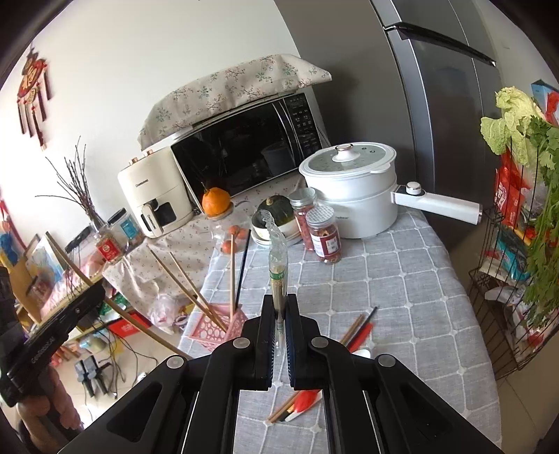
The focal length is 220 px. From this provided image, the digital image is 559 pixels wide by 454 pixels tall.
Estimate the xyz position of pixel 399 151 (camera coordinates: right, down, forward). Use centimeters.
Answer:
(36.5, -29.0, 54.7)

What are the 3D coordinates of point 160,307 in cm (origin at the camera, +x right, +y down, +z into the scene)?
(-45.0, 23.3, 69.3)

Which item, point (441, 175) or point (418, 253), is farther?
point (441, 175)

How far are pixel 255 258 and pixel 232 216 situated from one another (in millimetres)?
136

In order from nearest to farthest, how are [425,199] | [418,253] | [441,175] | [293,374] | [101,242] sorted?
[293,374] → [425,199] → [418,253] → [441,175] → [101,242]

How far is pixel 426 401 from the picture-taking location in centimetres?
4.3

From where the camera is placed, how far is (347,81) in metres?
0.565

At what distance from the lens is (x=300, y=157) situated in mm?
659

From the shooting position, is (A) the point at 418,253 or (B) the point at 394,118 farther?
(B) the point at 394,118

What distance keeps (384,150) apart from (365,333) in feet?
1.302

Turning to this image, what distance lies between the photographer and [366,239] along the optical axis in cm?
48.5

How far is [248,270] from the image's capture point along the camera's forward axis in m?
0.543

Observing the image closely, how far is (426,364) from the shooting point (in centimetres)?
22.8

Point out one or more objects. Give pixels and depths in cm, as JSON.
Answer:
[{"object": "pink perforated holder", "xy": [216, 323], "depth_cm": 34.7}, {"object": "quilted grey tablecloth", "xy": [401, 279], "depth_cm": 36.3}]

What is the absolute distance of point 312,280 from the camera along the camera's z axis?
448mm

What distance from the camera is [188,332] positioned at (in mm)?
437

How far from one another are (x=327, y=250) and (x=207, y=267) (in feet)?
1.731

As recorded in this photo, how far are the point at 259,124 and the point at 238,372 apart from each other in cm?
65.1
